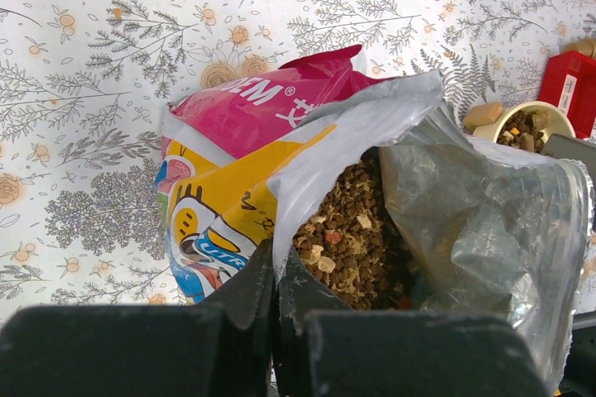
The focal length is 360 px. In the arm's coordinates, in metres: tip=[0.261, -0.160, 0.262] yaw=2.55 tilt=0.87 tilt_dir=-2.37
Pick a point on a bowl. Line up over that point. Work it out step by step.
Bowl: at (544, 107)
Where the gripper would land: (225, 212)
Gap right in the image ≈ 0.371 m
Gap up in the image ≈ 0.124 m
Image right, in the arm's axes = (cos(yaw), sin(yaw)) = (cos(2.55), sin(2.55)) = (-0.830, 0.558)
Image up, in the arm's axes = (-sin(yaw), cos(yaw)) = (-0.558, -0.830)
Move = gap right × image right + gap up × image up = 0.371 × (-0.830, 0.558) + 0.124 × (-0.558, -0.830) = (-0.377, 0.104) m
Target = tip + move = (0.261, -0.160) + (-0.377, 0.104) = (-0.116, -0.056) m
Length of the move = √((-0.377)² + 0.104²) = 0.391 m
Lined up before the move (within 0.02 m)? 0.391 ≥ 0.02, so no
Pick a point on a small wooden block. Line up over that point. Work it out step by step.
Small wooden block: at (483, 115)
Where the gripper would land: (225, 212)
Gap right in the image ≈ 0.299 m
Gap up in the image ≈ 0.113 m
Image right, in the arm's axes = (cos(yaw), sin(yaw)) = (cos(2.55), sin(2.55)) = (-0.830, 0.558)
Image up, in the arm's axes = (-sin(yaw), cos(yaw)) = (-0.558, -0.830)
Move = gap right × image right + gap up × image up = 0.299 × (-0.830, 0.558) + 0.113 × (-0.558, -0.830) = (-0.311, 0.073) m
Target = tip + move = (0.261, -0.160) + (-0.311, 0.073) = (-0.050, -0.087) m
Length of the move = √((-0.311)² + 0.073²) = 0.319 m
Lined up before the move (within 0.02 m)? 0.319 ≥ 0.02, so no
